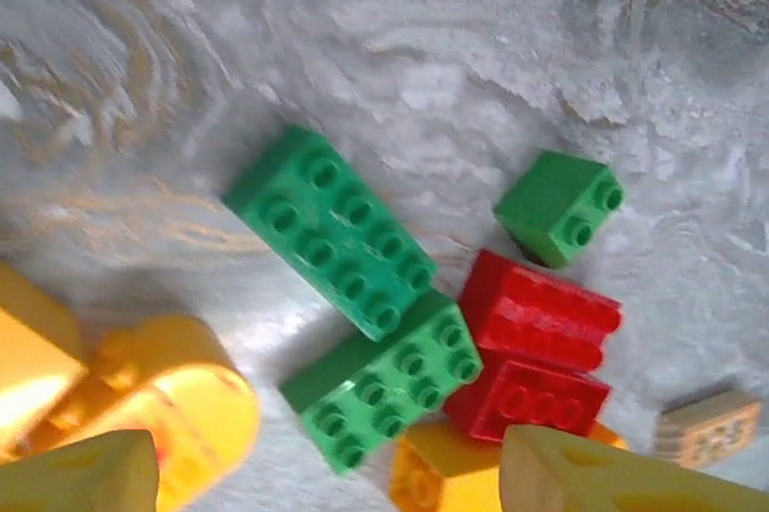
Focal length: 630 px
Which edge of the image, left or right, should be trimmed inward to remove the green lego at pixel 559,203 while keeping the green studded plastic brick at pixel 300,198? right
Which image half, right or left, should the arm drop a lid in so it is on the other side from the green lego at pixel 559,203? left
